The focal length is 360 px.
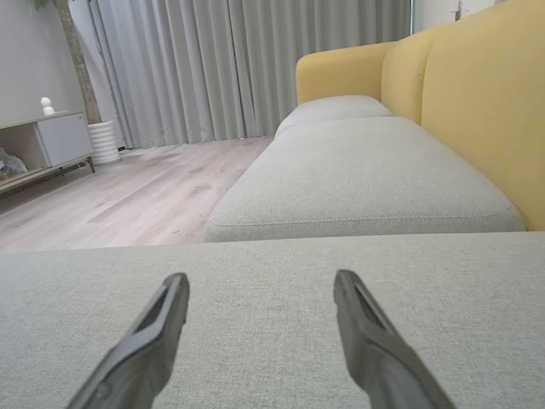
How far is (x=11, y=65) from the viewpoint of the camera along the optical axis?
8.877 ft

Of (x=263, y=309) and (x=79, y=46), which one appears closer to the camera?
(x=263, y=309)

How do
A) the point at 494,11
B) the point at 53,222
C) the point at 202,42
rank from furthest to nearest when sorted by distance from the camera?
1. the point at 202,42
2. the point at 53,222
3. the point at 494,11

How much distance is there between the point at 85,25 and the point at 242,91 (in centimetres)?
163.2

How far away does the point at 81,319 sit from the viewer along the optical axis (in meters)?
0.31

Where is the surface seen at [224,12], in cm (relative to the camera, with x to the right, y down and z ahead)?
(-44.0, -174.3, 351.7)

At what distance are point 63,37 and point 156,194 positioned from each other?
215.1 cm

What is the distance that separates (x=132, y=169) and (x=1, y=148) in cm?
89.0

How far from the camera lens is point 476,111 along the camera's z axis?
35.27 inches

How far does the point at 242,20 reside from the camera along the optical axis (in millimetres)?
3520

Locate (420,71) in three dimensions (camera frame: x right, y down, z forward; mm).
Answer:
(592, -529, 1551)

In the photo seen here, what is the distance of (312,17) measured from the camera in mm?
3433

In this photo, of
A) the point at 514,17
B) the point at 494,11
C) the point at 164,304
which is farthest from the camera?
the point at 494,11

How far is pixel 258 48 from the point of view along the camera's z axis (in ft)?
11.70

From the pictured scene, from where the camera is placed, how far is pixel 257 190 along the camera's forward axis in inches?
29.03

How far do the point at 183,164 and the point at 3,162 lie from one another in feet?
4.00

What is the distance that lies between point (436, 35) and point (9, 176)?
101.37 inches

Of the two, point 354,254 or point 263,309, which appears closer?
point 263,309

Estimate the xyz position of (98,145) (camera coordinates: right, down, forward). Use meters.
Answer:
(-1.533, -0.519, 3.196)

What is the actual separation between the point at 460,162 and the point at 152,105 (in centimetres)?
359.2

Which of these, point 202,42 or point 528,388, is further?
point 202,42

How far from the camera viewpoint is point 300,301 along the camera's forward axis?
30.4 cm

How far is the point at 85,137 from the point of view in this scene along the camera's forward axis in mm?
2914
